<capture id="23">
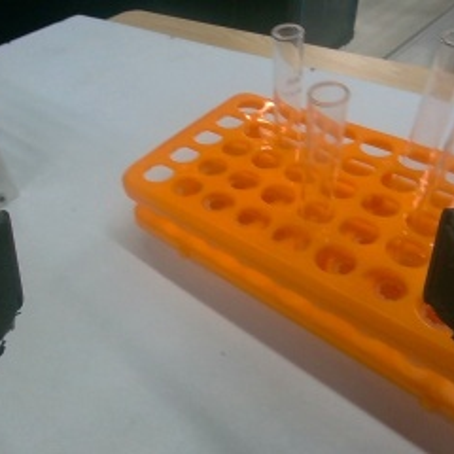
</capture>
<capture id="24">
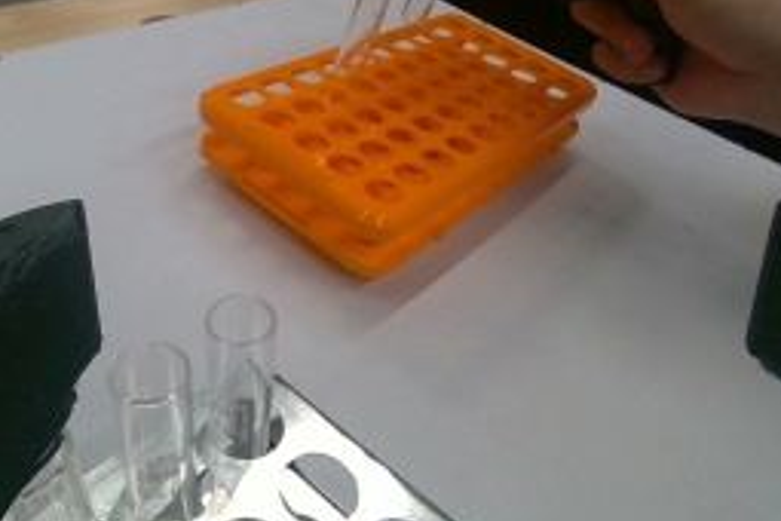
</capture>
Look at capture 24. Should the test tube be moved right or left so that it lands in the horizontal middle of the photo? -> right
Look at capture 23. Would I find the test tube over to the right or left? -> right
